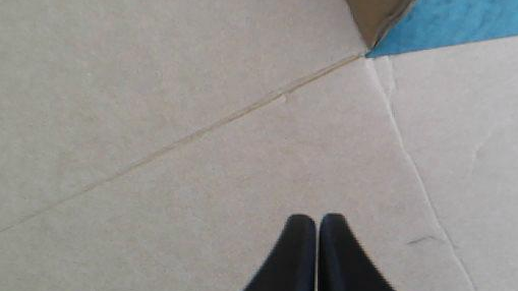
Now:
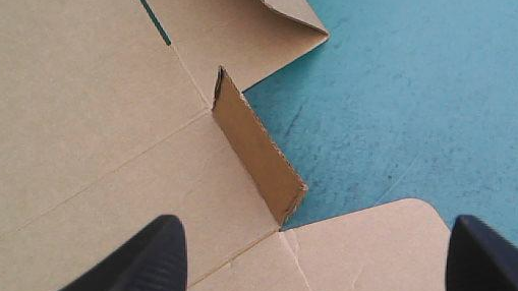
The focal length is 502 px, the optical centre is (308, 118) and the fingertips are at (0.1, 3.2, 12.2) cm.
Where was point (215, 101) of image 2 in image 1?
out of view
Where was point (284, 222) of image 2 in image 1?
[378, 41]
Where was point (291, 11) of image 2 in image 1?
out of view
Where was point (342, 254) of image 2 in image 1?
[464, 105]
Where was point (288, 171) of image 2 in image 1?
out of view
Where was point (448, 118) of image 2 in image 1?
out of view
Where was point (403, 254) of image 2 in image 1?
out of view
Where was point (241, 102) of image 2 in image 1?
out of view
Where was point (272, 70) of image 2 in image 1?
out of view
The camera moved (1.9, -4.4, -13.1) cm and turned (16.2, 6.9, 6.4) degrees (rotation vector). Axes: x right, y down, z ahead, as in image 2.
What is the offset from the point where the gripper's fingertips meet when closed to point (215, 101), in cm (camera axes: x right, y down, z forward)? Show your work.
Match in image 1: out of view, so can't triangulate
Depth ≈ 35.1 cm
Right of the camera = (x - centre x) * depth / focal length = (215 - 308) * 35.1 / 502 = -6.5 cm
Down from the camera = (y - centre y) * depth / focal length = (101 - 118) * 35.1 / 502 = -1.2 cm
From the fingertips = (right, down, depth) - fingertips = (-6.5, -1.2, 35.1) - (0.1, 3.2, 12.2) = (-6.6, -4.4, 22.9) cm
Between the fingers? no
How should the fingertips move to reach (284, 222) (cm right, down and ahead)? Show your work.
Match in image 1: (378, 41)
Lens distortion: small
Corrected for the turn = (378, 41) rotated by (-16.2, -6.9, -6.4) degrees = (316, 180)
Parallax in y = 180 - 222 = -42 px
Pixels from centre = 180 - 118 = 62 px
Depth = (focal length * move down - pixels from centre * move ahead) / parallax = (502 * (-4.4) - 62 * (-13.1)) / (-42) = (-2208.8 - (-812.2)) / (-42) = -1396.6 / (-42) = 33.3 cm
Right of the camera = (x - centre x) * depth / focal length = (284 - 308) * 33.3 / 502 = -1.6 cm
Down from the camera = (y - centre y) * depth / focal length = (222 - 118) * 33.3 / 502 = 6.9 cm
From the fingertips = (right, down, depth) - fingertips = (-1.6, 6.9, 33.3) - (0.1, 3.2, 12.2) = (-1.7, 3.7, 21.1) cm
Between the fingers? no
